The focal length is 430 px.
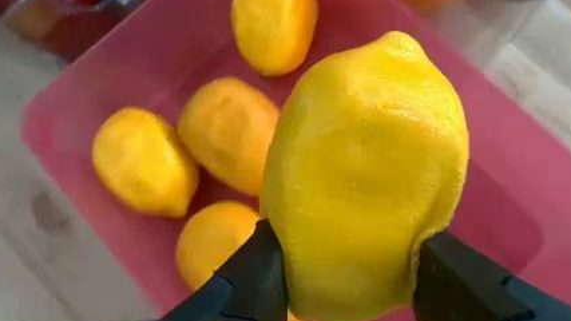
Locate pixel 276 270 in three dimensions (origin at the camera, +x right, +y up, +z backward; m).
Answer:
(-0.001, -0.019, -0.077)

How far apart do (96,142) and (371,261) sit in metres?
0.199

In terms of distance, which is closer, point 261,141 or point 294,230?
point 294,230

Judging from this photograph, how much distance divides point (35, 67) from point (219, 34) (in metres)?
0.135

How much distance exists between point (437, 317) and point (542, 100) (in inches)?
9.28

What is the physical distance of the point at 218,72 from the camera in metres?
0.292

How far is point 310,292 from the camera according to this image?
92 millimetres

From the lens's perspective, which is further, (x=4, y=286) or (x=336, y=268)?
(x=4, y=286)

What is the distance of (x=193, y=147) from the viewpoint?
241mm

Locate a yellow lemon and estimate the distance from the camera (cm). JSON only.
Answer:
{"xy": [364, 178], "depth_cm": 8.9}

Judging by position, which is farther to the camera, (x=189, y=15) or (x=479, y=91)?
(x=189, y=15)

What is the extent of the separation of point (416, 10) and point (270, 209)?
0.176 m

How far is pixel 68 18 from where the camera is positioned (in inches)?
9.41

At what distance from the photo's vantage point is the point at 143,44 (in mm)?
251

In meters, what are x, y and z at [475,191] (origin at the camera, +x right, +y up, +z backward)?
(0.116, -0.019, -0.254)

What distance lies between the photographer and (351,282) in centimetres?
9.2

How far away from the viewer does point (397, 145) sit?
88mm

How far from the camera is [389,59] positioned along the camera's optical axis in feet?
0.310
